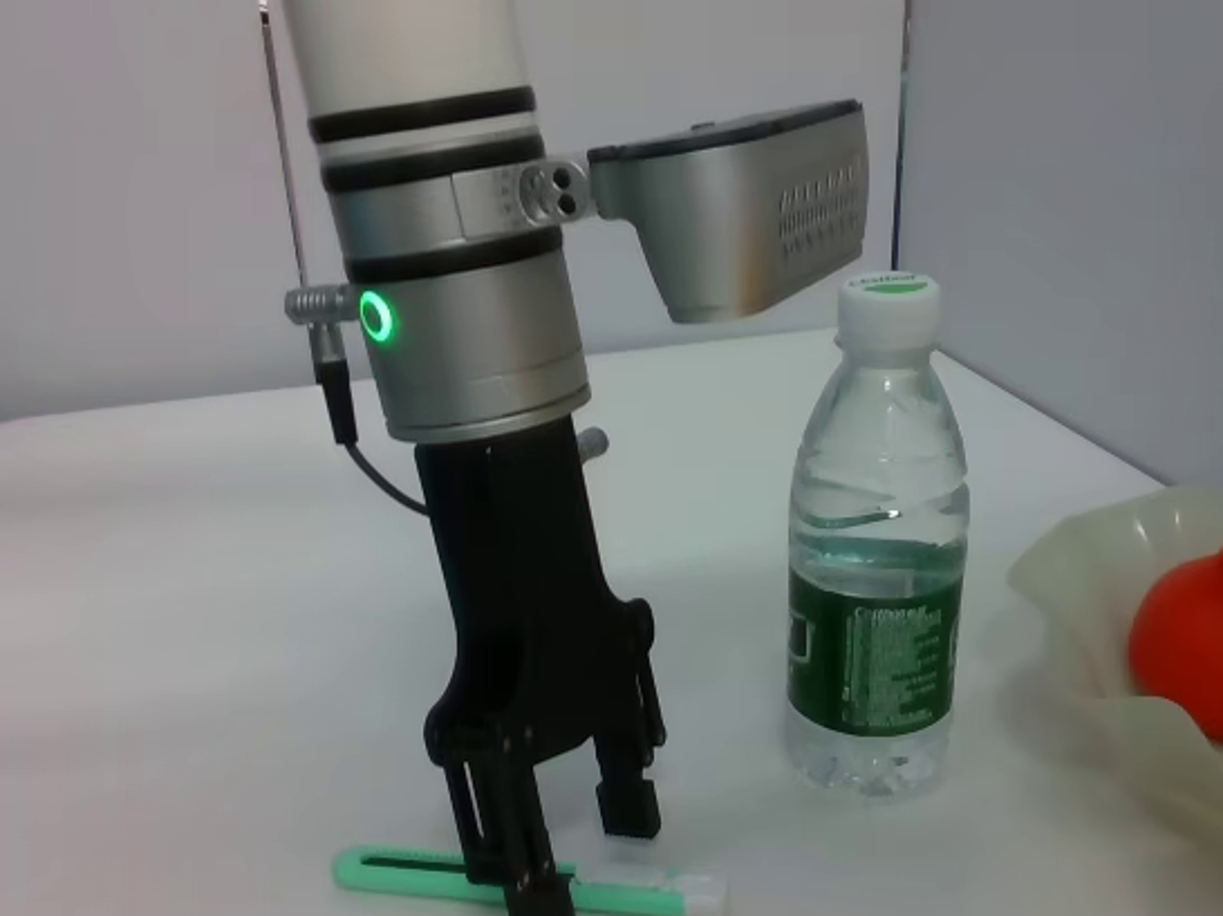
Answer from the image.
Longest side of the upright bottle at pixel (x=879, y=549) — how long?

about 17.8 cm

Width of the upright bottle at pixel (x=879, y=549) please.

about 5.8 cm

